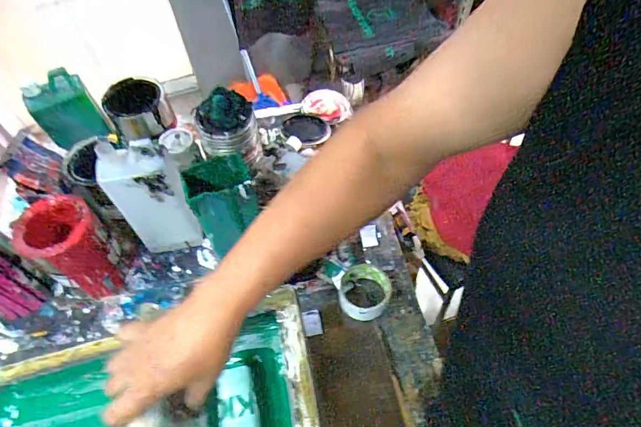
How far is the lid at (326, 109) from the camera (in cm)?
90.0
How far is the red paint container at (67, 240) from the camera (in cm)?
64.2
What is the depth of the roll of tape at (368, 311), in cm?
67.8
